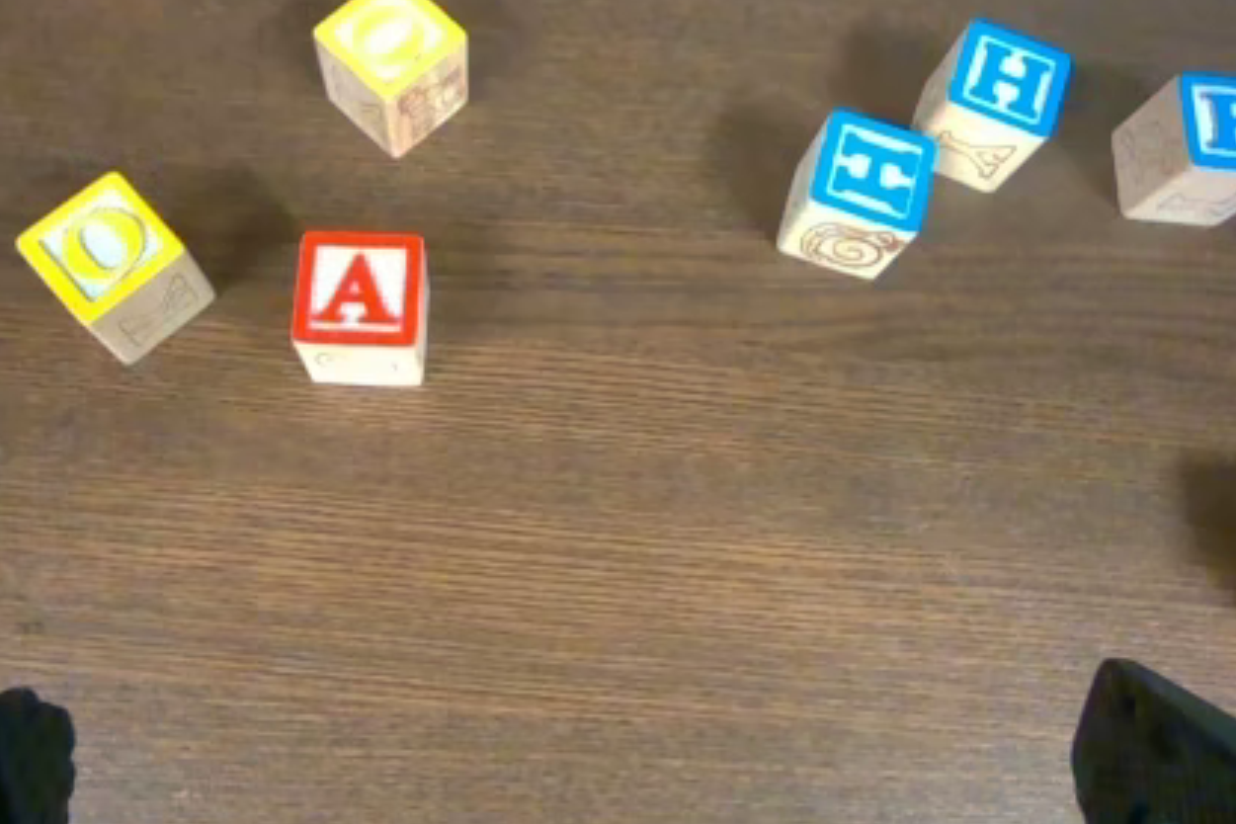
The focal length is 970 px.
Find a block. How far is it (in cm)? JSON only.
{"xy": [105, 250], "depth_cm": 23.5}
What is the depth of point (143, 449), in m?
0.25
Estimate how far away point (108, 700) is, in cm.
23.3
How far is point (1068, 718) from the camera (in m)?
0.24
